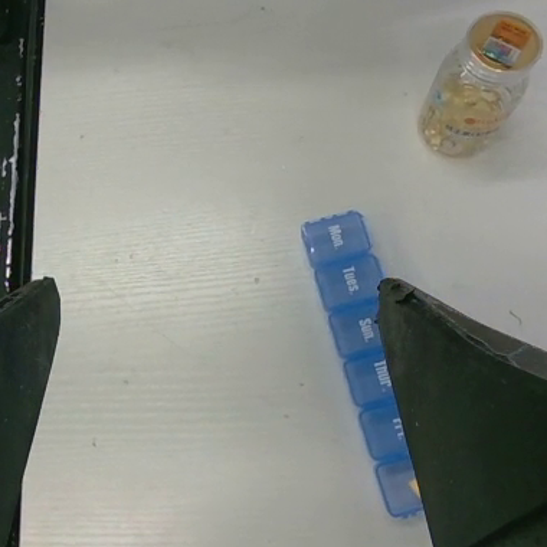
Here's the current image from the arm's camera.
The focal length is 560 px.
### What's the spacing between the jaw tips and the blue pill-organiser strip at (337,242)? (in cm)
20.5 cm

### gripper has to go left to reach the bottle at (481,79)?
no

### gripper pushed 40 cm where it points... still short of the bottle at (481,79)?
no

